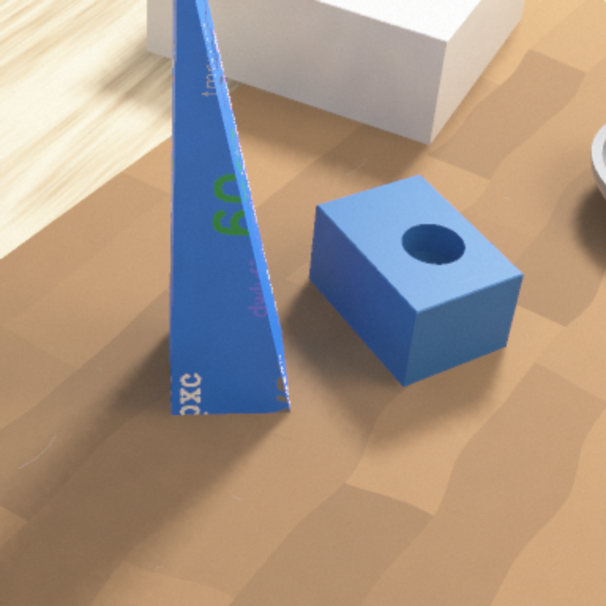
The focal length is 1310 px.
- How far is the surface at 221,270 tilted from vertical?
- 0°.
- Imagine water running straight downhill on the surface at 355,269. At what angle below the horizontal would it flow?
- 90°.
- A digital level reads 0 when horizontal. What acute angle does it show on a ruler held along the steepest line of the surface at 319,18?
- 90°.
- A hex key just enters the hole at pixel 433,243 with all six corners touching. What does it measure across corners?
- 2cm.
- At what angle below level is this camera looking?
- 41°.
